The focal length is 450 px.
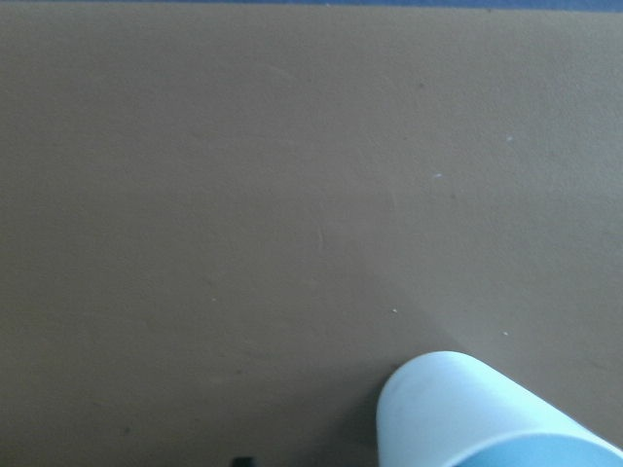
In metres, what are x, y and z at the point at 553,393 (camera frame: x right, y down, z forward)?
(0.110, 0.072, 0.207)

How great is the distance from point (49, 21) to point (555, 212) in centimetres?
22.7

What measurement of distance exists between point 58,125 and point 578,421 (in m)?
0.264

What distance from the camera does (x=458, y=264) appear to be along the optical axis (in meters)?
0.199

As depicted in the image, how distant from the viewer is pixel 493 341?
20.3 centimetres

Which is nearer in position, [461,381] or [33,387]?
[461,381]

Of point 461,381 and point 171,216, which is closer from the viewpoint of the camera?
point 461,381

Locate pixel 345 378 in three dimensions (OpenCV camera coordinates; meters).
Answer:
(0.015, 0.064, 0.202)

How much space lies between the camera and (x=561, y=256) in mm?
200

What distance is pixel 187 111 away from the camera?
0.188 m

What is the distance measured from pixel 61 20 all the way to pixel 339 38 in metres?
0.113

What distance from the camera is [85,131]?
0.614 feet

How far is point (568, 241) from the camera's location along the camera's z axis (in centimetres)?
19.9

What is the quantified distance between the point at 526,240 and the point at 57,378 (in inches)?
8.42

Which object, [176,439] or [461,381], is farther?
[176,439]

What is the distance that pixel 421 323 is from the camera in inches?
7.92

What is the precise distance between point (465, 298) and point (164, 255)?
13.3 cm

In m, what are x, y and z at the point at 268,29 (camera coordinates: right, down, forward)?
(-0.018, -0.085, 0.186)

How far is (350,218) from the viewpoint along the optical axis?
0.195m

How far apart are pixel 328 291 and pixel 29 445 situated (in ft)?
0.492

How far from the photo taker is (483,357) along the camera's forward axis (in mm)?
204
